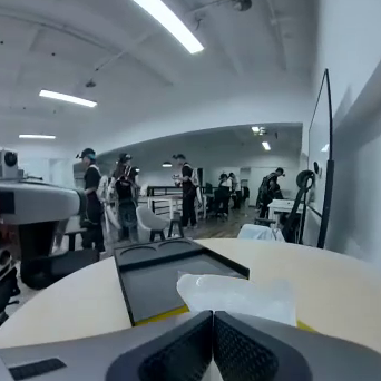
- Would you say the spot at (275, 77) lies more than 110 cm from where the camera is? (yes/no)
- Yes.
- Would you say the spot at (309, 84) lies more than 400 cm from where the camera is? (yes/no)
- No.
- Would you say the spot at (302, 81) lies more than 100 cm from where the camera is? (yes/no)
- Yes.
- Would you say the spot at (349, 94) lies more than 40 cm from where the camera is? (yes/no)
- Yes.
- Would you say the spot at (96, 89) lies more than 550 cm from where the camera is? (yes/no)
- No.
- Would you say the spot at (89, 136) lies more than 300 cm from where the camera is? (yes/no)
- Yes.
